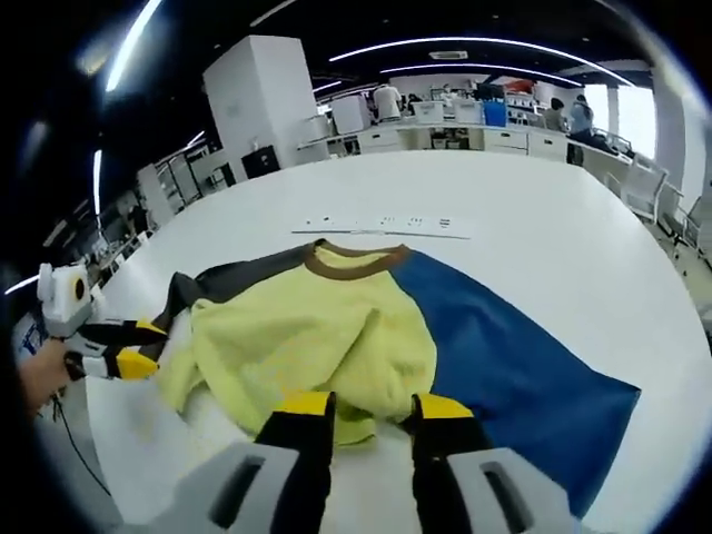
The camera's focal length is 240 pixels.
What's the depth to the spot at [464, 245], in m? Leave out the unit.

0.268

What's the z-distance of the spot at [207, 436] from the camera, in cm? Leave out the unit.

13.6

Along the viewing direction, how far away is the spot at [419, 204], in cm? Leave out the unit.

37.6

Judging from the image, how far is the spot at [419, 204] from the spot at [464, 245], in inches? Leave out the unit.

5.6

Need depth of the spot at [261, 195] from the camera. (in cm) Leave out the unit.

69.1

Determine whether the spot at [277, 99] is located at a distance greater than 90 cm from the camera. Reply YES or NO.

YES

